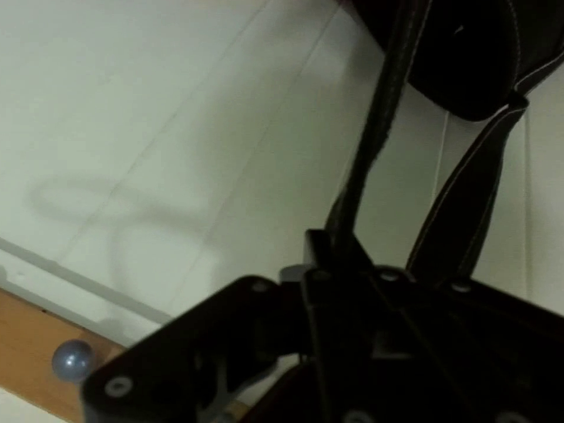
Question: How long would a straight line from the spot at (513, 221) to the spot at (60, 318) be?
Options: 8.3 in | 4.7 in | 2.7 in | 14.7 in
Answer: 14.7 in

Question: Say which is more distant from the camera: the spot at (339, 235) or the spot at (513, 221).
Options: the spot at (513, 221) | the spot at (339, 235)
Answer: the spot at (513, 221)

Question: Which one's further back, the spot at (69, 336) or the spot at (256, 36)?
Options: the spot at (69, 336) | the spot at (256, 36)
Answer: the spot at (256, 36)

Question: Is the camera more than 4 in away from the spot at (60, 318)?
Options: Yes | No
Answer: Yes

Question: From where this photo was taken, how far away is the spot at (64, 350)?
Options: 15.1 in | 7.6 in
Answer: 7.6 in

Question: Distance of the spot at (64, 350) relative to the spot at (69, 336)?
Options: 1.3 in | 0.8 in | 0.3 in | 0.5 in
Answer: 1.3 in

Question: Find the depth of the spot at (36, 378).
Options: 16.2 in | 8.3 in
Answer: 8.3 in

